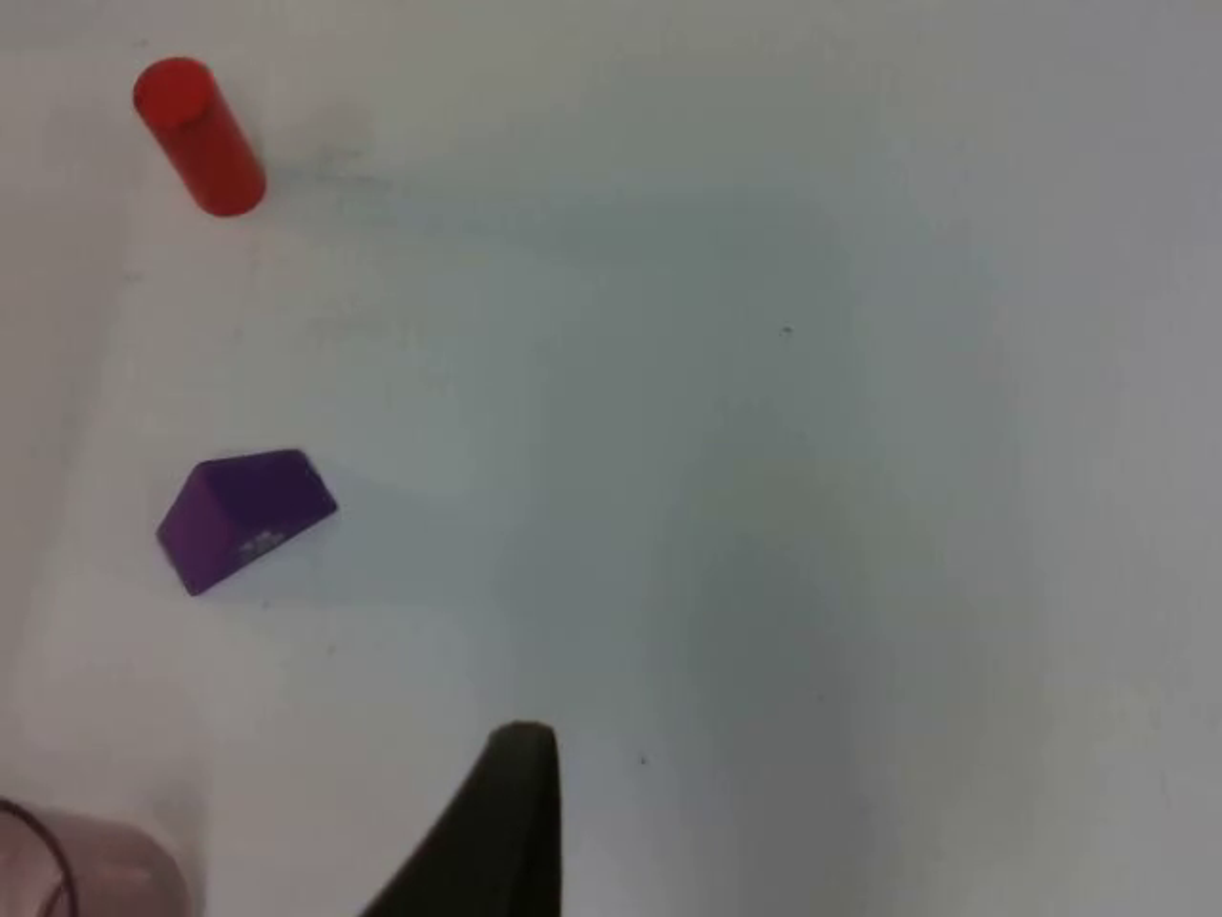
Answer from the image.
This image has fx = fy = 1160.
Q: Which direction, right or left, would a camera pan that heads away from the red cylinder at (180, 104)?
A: Right
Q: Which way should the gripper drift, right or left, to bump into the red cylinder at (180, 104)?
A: Left
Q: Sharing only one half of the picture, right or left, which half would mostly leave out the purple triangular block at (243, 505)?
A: Right
